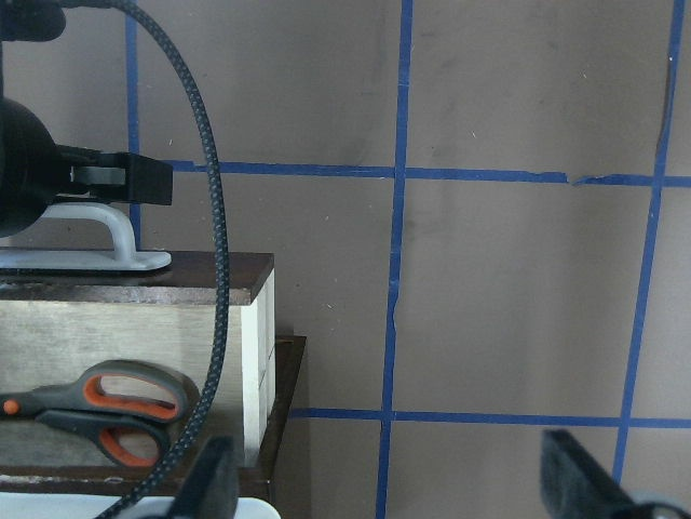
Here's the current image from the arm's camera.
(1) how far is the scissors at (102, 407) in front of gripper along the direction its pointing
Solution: 15.9 centimeters
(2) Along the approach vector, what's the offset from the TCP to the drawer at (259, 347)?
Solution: 15.1 centimeters
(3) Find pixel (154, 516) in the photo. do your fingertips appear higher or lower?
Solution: higher
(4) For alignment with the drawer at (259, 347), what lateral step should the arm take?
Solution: left by 6.8 centimeters
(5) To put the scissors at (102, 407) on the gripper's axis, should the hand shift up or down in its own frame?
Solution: down
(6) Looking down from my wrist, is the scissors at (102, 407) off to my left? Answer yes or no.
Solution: yes
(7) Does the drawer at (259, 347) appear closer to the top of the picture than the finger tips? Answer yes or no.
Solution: yes
